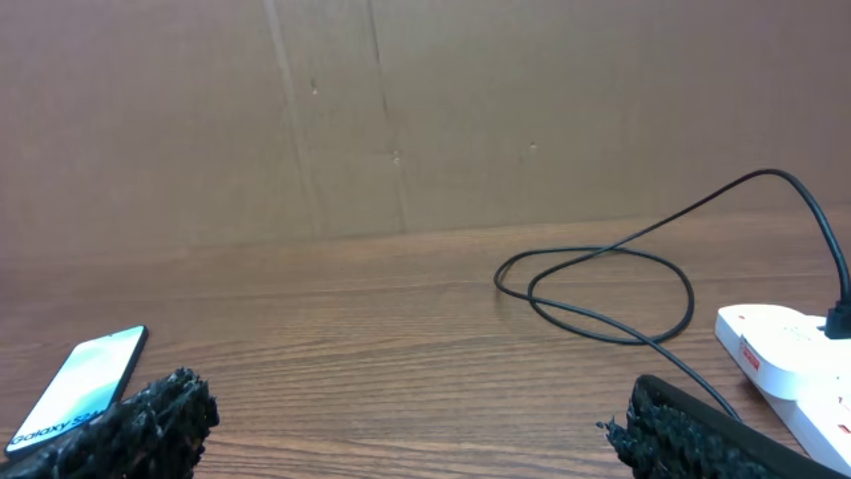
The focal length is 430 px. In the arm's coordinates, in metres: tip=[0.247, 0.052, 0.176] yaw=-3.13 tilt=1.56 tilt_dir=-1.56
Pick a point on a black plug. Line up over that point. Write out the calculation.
Black plug: at (838, 326)
Where the gripper would land: below the picture
Offset right in the picture ≈ 0.244 m
Offset up in the picture ≈ 0.148 m
Picture right, in the arm's axes = (cos(yaw), sin(yaw)) = (cos(-3.13), sin(-3.13)) = (-1.000, -0.012)
Picture up, in the arm's axes = (-sin(yaw), cos(yaw)) = (0.012, -1.000)
Move = offset right × picture right + offset up × picture up = 0.244 × (-1.000, -0.012) + 0.148 × (0.012, -1.000) = (-0.242, -0.151) m
Target = tip + move = (0.247, 0.052) + (-0.242, -0.151) = (0.005, -0.099) m
Length of the move = √((-0.242)² + (-0.151)²) = 0.285 m
Lined up before moving (within 0.02 m)? 0.285 ≥ 0.02, so no
